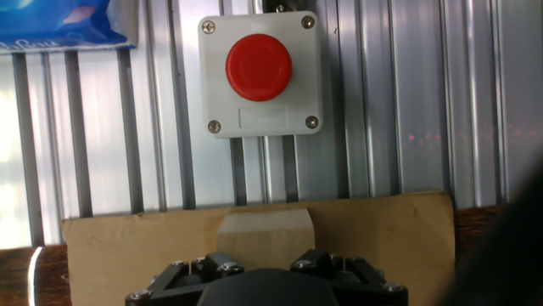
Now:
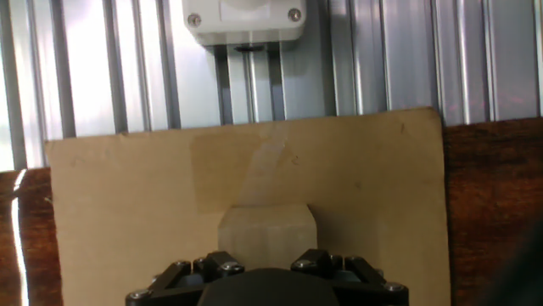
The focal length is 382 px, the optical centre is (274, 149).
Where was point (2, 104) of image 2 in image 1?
[20, 182]
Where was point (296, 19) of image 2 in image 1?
[313, 125]
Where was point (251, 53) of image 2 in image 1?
[266, 137]
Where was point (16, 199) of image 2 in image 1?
[32, 275]
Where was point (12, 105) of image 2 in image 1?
[29, 184]
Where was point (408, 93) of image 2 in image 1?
[420, 176]
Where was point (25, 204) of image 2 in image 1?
[41, 281]
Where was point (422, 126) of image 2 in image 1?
[434, 209]
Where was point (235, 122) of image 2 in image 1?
[248, 200]
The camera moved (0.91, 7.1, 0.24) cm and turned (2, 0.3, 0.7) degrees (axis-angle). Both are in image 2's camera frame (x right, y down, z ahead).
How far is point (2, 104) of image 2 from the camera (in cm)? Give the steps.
Same point in image 1: (20, 182)
Lens distortion: small
Corrected for the turn = (20, 182) rotated by (-2, -0.3, -0.7) degrees = (17, 199)
Shift in y = 199 − 104 = 95 px
Pixels from centre = 199 − 149 = 50 px
Depth = (focal length × move down − pixels from centre × move ahead) ÷ shift = (382 × 7.1 − 50 × 0.24) ÷ 95 = (2712.2 − 12) ÷ 95 = 2700.2 ÷ 95 = 28.4 cm
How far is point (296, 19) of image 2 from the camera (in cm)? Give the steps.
Same point in image 1: (313, 125)
Lens distortion: small
Corrected for the turn = (313, 125) rotated by (-2, -0.3, -0.7) degrees = (311, 138)
Shift in y = 138 − 19 = 119 px
Pixels from centre = 138 − 149 = -11 px
Depth = (focal length × move down − pixels from centre × move ahead) ÷ shift = (382 × 7.1 − (-11) × 0.24) ÷ 119 = (2712.2 − (-2.64)) ÷ 119 = 2714.84 ÷ 119 = 22.8 cm
